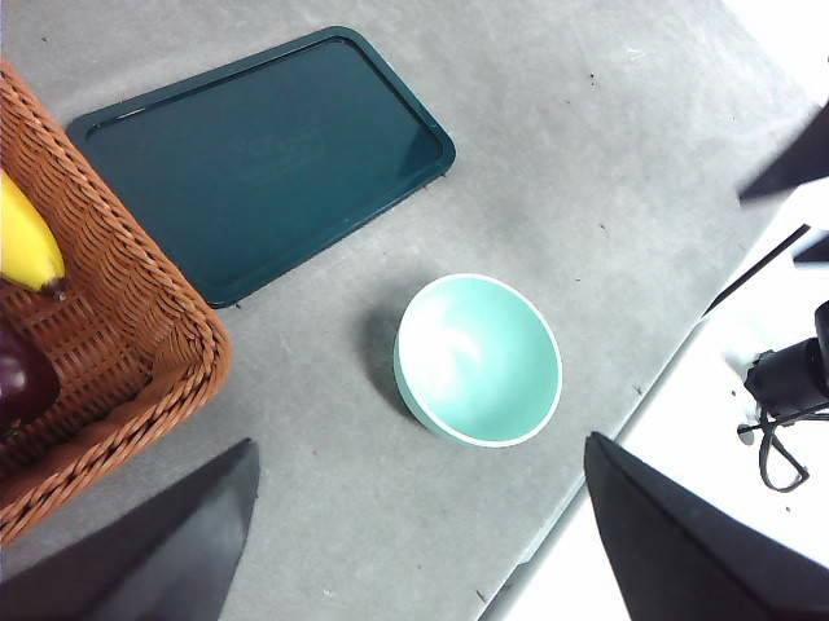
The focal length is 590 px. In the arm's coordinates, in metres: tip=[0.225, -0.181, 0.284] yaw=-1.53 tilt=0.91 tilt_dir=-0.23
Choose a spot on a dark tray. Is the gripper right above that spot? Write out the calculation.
Dark tray: at (266, 155)
Where the gripper would land: (280, 571)
Error right in the picture: about -0.044 m
Error up in the picture: about 0.288 m
Picture right, in the arm's axes = (cos(yaw), sin(yaw)) = (cos(-1.53), sin(-1.53)) = (0.041, -0.999)
Picture up, in the arm's axes = (-sin(yaw), cos(yaw)) = (0.999, 0.041)
Move = error right * picture right + error up * picture up = -0.044 * (0.041, -0.999) + 0.288 * (0.999, 0.041) = (0.286, 0.056) m
New position = tip + move = (0.225, -0.181) + (0.286, 0.056) = (0.511, -0.125) m
Distance to move = sqrt(0.286^2 + 0.056^2) = 0.291 m
Lined up (within 0.02 m)? 0.291 >= 0.02, so no
